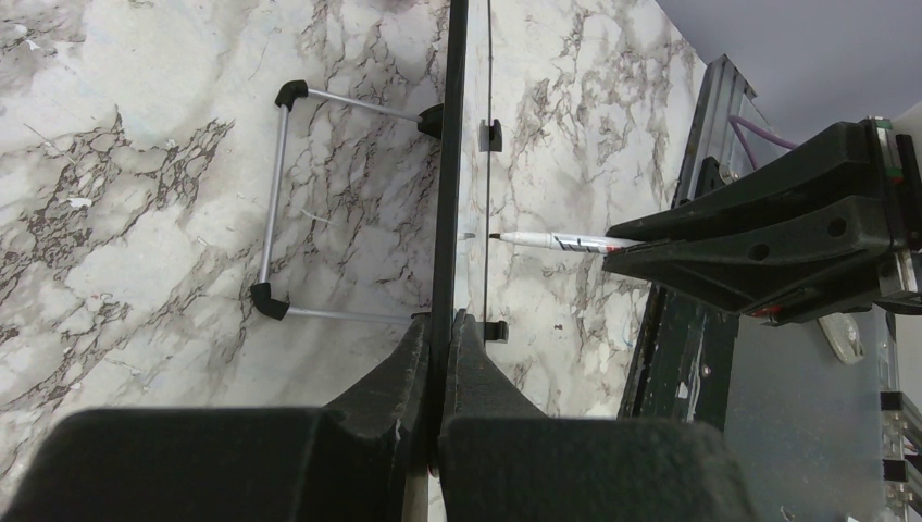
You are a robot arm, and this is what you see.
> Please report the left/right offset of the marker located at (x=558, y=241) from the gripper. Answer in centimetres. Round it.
right 6
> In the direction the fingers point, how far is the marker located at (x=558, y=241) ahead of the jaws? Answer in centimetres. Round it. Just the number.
10
